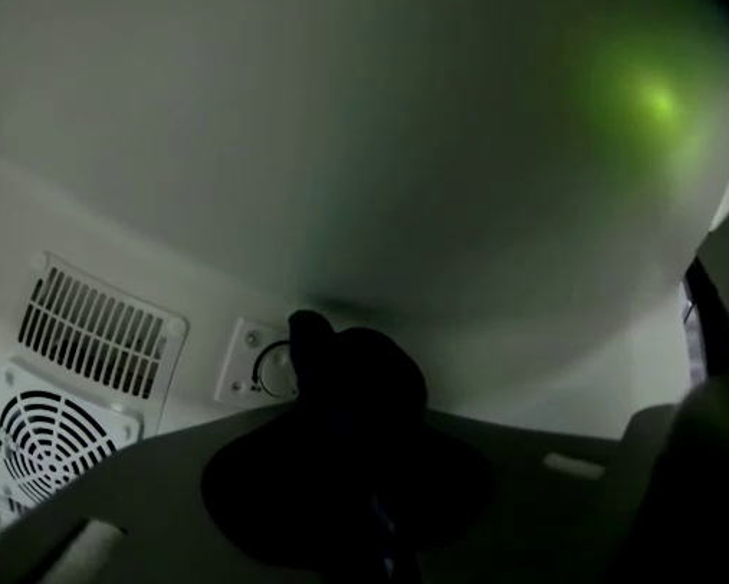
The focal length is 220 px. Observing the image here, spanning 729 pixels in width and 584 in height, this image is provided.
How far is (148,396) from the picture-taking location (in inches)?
2.98

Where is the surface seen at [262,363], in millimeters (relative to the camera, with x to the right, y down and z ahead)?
(-64, 46, 124)

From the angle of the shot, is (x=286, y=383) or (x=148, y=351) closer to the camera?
(x=148, y=351)

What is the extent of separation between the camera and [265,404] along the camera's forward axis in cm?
12.1

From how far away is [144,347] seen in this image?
7.9 centimetres

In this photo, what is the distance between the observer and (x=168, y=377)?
3.36 inches

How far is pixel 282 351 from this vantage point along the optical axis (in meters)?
0.14

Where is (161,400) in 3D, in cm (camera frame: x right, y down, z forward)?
(-10.6, 6.0, 8.0)

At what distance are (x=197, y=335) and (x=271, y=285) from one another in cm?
5.2

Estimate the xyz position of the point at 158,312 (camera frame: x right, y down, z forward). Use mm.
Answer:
(-110, 12, 87)

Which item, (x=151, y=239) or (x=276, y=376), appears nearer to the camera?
(x=151, y=239)

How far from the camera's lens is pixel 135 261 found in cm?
8.0

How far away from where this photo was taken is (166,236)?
8.4 centimetres

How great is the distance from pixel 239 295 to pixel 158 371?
0.211ft

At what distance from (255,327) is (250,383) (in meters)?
0.04

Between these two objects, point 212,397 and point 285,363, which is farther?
point 285,363

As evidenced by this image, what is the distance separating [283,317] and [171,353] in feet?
0.24

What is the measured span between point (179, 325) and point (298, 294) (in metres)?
0.07

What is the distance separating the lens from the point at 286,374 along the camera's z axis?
0.442 ft

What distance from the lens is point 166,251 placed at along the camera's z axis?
91 mm

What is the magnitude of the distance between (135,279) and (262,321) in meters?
0.08
